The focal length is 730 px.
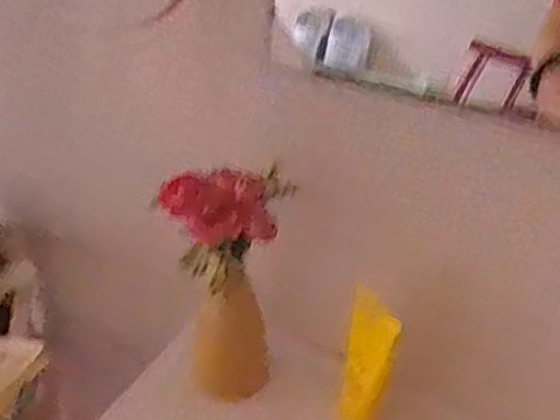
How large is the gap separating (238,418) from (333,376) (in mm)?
97

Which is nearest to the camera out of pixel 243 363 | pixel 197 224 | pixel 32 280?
pixel 197 224

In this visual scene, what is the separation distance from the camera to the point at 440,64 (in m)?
2.139

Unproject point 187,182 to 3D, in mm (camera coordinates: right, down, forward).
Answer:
(-72, -21, 576)

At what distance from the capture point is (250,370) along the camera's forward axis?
657 mm

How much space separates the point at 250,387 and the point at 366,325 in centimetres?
13.3

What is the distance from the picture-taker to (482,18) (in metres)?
2.090

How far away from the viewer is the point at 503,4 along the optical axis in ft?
6.790

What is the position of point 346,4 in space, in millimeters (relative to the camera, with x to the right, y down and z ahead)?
(179, -555, 2066)

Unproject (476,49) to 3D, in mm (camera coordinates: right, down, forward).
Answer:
(479, -390, 1877)

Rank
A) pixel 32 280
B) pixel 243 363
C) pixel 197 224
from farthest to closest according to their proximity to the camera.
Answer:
1. pixel 32 280
2. pixel 243 363
3. pixel 197 224

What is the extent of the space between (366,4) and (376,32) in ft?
0.267

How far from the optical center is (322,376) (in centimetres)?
67.8

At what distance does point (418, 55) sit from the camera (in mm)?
2140

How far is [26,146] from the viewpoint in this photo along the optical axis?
3.310 feet

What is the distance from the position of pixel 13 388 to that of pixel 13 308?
140 millimetres

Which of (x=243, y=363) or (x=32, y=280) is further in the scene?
(x=32, y=280)

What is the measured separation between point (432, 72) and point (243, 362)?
1.533 m

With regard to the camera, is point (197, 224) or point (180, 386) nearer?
point (197, 224)

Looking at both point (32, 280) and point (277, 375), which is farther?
point (32, 280)

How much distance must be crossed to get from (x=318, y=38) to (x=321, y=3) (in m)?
0.093

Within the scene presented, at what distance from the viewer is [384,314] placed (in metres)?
0.592

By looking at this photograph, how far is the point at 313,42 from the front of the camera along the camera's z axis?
6.832 ft
